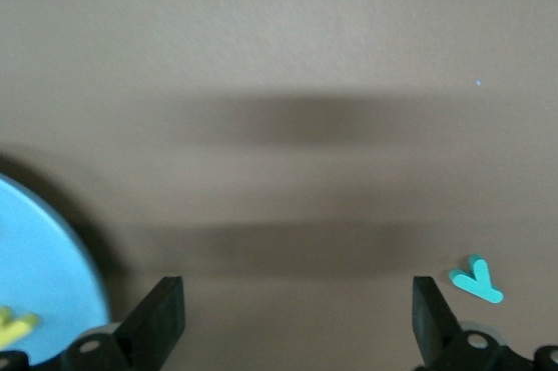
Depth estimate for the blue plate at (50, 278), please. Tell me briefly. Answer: 22.1 cm, roughly.
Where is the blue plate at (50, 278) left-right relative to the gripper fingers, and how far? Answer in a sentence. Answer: It's 14.7 cm left.
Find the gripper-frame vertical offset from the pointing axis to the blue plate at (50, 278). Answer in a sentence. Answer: Go 2.3 cm down.
